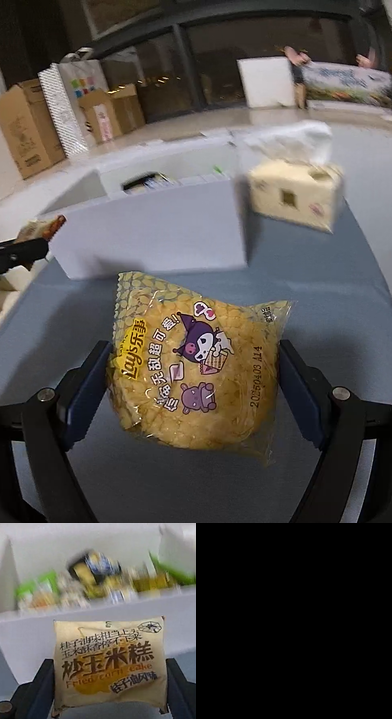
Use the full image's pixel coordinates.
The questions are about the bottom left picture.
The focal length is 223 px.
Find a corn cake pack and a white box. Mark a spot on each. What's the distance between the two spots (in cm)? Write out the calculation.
Corn cake pack: pixel (110, 662), depth: about 10.6 cm
White box: pixel (115, 608), depth: about 21.1 cm
Gap in the image plane: about 2.6 cm
Depth gap = 21.1 - 10.6 = 10.5 cm
Total distance = sqrt(gap in the image plane^2 + depth gap^2) = sqrt(2.6^2 + 10.5^2) = 10.8 cm
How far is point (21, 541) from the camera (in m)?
0.340
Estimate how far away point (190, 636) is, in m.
0.293
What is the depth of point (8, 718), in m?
0.067
